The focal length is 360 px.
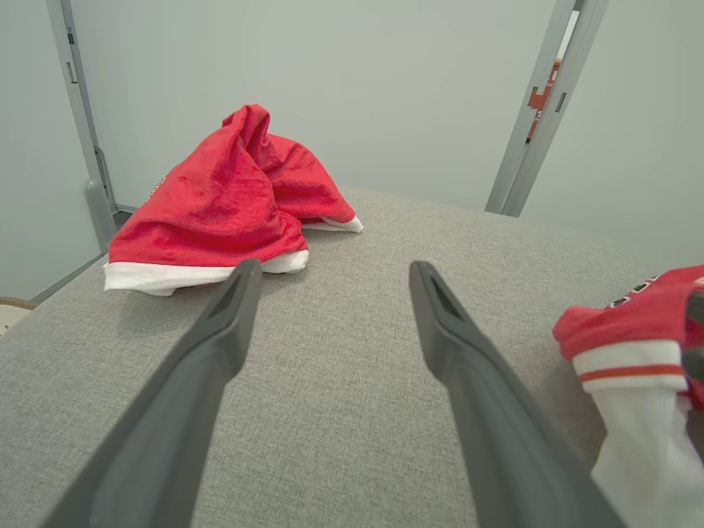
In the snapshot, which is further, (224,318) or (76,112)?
(76,112)

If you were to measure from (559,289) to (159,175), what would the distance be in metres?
0.899

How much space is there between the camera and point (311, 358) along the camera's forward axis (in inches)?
9.59

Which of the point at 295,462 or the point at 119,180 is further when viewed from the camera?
the point at 119,180

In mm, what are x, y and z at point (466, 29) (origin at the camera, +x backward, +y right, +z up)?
(-631, 204, 418)

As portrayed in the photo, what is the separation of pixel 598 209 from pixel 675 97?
9.05 inches

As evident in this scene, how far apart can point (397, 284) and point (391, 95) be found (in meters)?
0.526

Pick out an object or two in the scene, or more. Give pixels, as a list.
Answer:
- jersey (654, 315)

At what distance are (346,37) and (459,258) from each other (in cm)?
53.2

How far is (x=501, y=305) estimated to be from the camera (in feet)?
1.020

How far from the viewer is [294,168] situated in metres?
0.330

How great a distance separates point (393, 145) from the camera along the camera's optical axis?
29.85 inches

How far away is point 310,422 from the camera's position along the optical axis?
210 mm

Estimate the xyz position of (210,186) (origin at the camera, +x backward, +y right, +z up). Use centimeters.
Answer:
(-24.1, -9.9, 5.4)

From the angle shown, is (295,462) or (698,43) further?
(698,43)

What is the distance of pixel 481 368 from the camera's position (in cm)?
7.0

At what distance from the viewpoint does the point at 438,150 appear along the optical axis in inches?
29.57

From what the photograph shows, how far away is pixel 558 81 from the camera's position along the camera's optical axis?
0.658m
